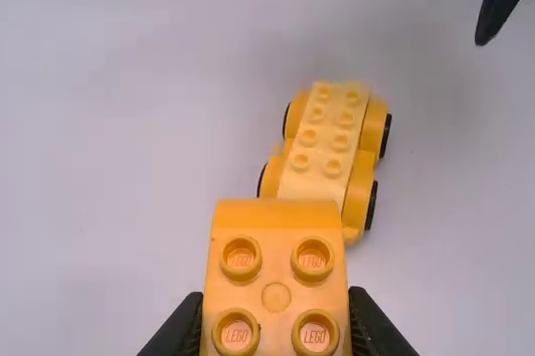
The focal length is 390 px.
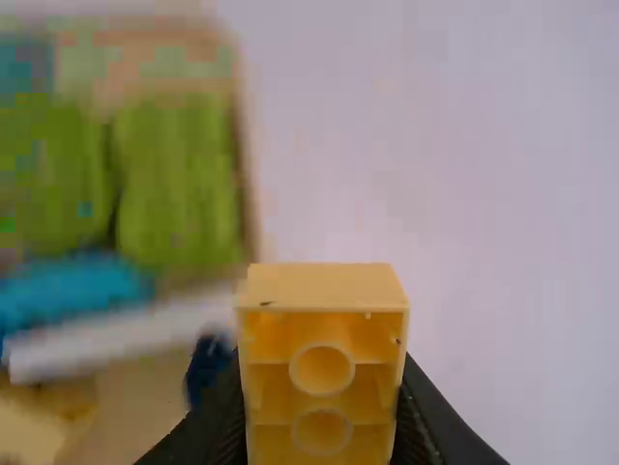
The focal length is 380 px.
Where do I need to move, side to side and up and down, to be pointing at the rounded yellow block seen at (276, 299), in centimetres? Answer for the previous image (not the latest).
Left 0.0 centimeters, up 0.9 centimeters.

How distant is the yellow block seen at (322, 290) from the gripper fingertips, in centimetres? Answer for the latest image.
3.1 centimeters.

